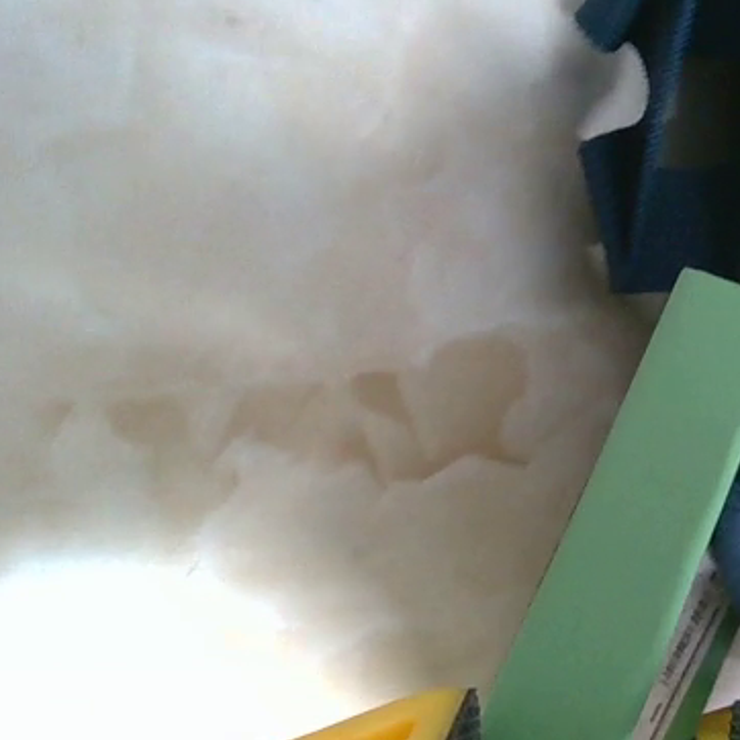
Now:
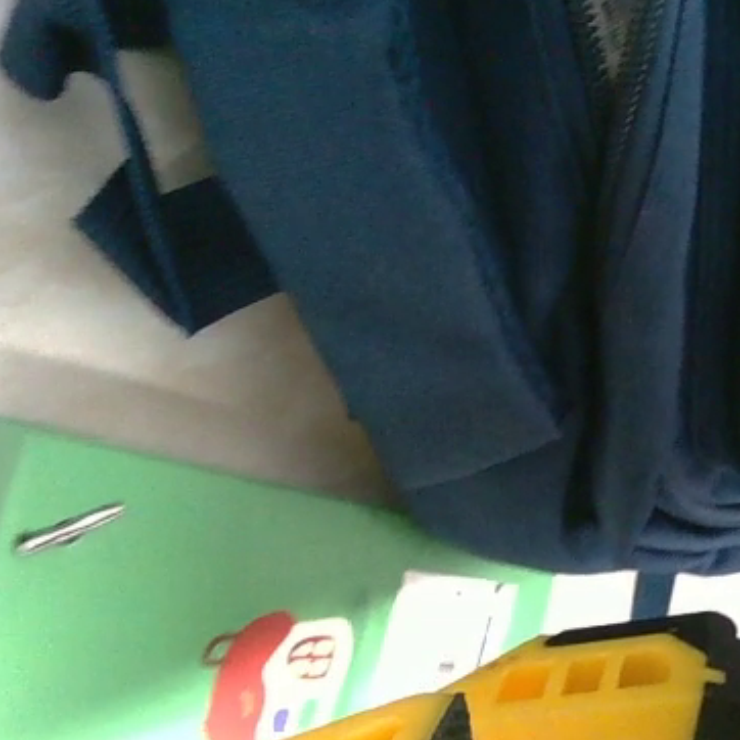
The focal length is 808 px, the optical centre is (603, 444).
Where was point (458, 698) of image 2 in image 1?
on the gripper
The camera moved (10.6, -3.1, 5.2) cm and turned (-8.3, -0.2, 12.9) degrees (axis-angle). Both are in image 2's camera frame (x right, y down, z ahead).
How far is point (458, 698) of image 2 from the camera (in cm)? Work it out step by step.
Match in image 1: it moves with the camera, so can't triangulate
Estimated depth ≈ 8.8 cm
